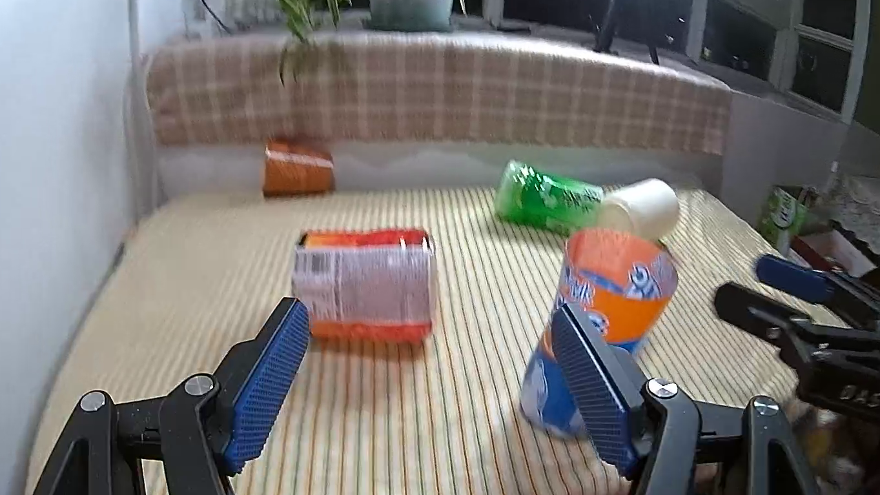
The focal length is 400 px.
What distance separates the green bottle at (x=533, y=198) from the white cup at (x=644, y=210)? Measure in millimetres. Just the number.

124

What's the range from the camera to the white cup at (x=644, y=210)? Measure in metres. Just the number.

0.376

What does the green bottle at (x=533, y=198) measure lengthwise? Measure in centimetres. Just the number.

11.3

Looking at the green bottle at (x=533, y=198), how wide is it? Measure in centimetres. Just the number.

6.2

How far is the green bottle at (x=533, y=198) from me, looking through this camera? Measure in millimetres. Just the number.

426

